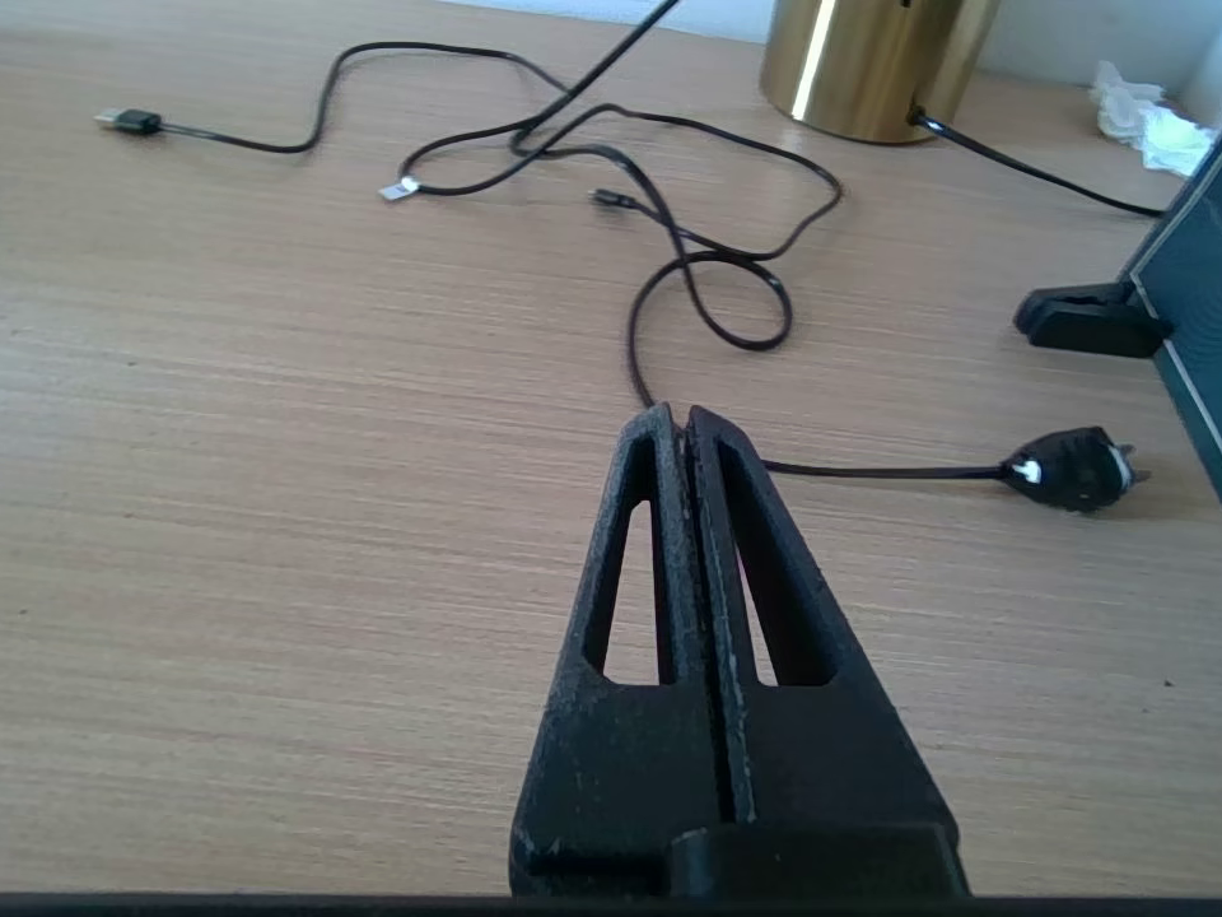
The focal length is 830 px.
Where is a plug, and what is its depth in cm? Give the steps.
Position in the image: (1069, 469)
Edges: (1068, 431), (1082, 511)
Apparent size = sqrt((1082 - 1068)**2 + (511 - 431)**2) = 81 px
Actual size ~ 3.0 cm
Distance = focal length * actual size / apparent size = 830 * 3.0 / 81 = 30.7 cm
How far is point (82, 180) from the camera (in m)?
0.385
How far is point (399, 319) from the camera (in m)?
0.343
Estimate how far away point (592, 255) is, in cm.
38.2
